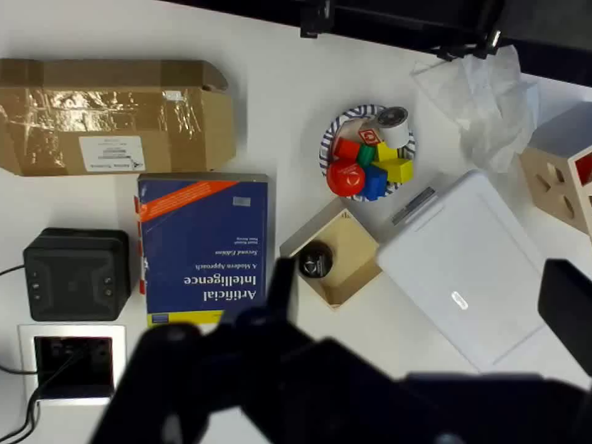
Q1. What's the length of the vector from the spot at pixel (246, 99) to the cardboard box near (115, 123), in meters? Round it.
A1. 0.18

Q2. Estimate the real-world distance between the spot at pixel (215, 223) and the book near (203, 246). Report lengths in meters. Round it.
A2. 0.04

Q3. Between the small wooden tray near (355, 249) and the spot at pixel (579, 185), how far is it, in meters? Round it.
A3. 0.36

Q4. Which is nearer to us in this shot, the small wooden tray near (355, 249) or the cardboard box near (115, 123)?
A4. cardboard box

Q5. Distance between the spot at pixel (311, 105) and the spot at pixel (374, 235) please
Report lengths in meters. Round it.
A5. 0.25

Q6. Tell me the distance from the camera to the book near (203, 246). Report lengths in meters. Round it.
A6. 0.71

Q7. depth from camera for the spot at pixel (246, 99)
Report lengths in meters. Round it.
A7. 0.68

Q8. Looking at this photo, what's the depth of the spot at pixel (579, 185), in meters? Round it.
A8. 0.63

